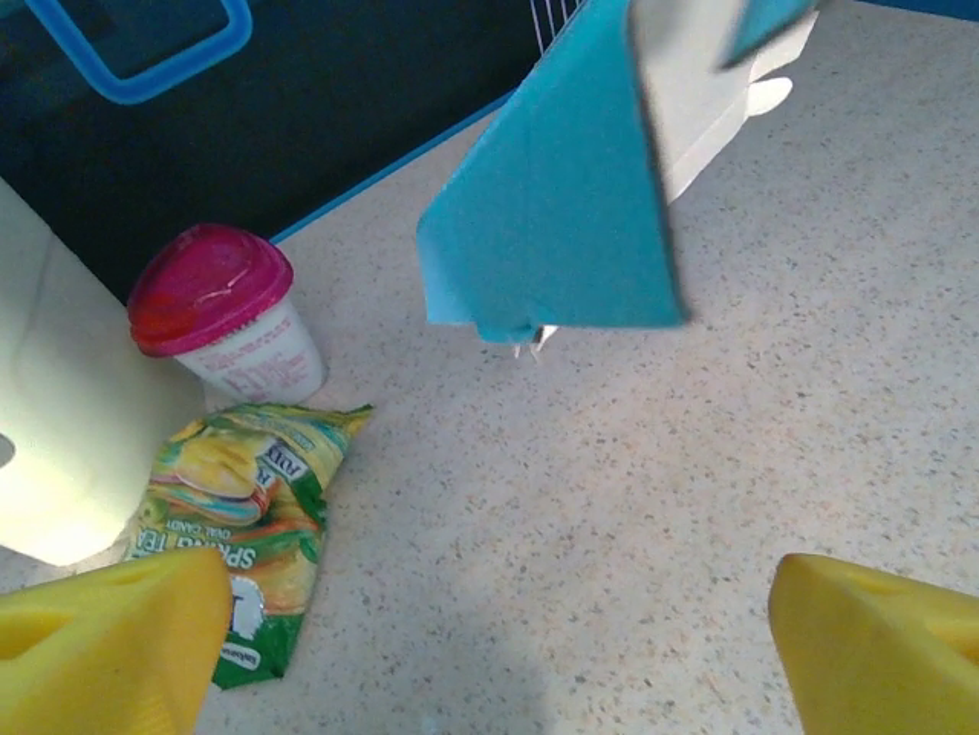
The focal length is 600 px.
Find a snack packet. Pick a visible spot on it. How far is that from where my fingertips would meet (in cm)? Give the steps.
Where the fingertips would meet: pixel (497, 585), depth ≈ 9.3 cm
Snack packet: pixel (239, 481), depth ≈ 32.4 cm
Ahead = object depth - fingertip depth = 32.4 - 9.3 = 23.1 cm
Right of the fingertips ≈ -13.8 cm
Down from the fingertips ≈ 2.8 cm
Straight-line distance = √(ahead² + right² + down²) = √(23.1² + (-13.8)² + 2.8²) = 27.1 cm
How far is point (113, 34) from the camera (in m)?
0.430
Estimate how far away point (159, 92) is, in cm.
46.4
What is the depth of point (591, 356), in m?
0.378
